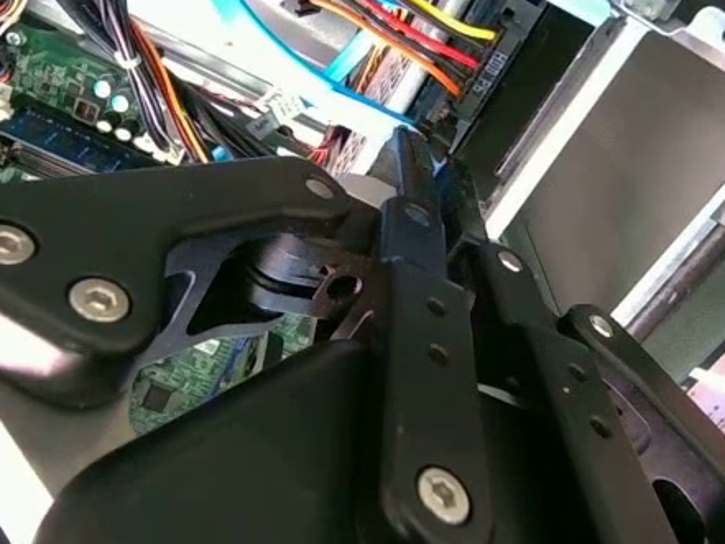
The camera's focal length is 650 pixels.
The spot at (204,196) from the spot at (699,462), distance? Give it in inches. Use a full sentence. Going straight from the spot at (204,196) to the spot at (699,462) covers 3.3 inches.
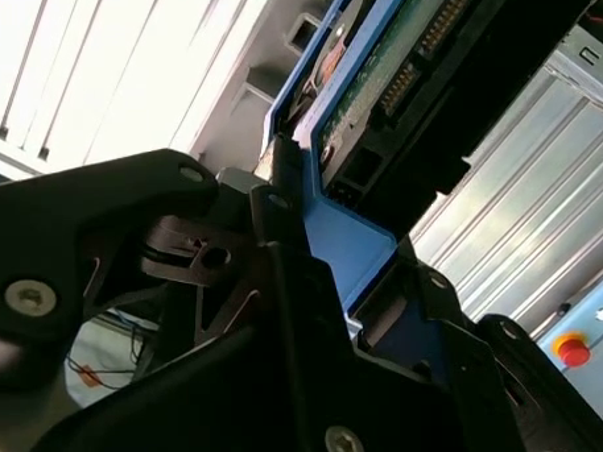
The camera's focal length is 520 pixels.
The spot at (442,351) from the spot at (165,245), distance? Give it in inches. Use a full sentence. Going straight from the spot at (442,351) to the spot at (165,245) covers 2.3 inches.
